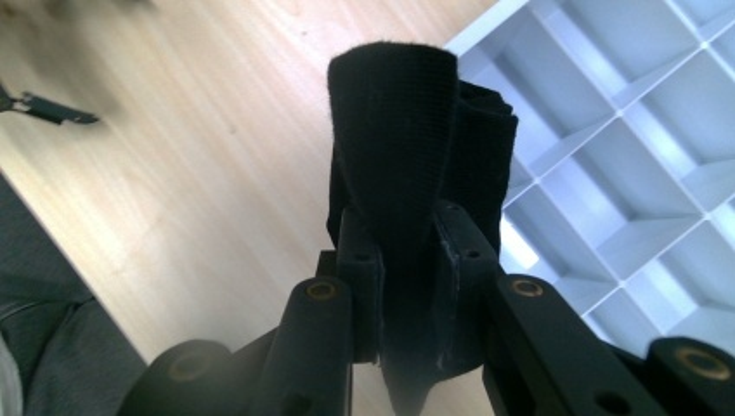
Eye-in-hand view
the spot at [593, 184]–the spot at [409, 193] distance (cm)	22.6
the spot at [474, 293] camera range (cm)	7.7
the spot at [319, 221] depth value (cm)	26.3
the spot at [78, 181] distance from viewpoint (cm)	26.9
the spot at [94, 181] depth value (cm)	26.9
the spot at [409, 193]/the spot at [58, 137] farther from lens	spot at [58, 137]
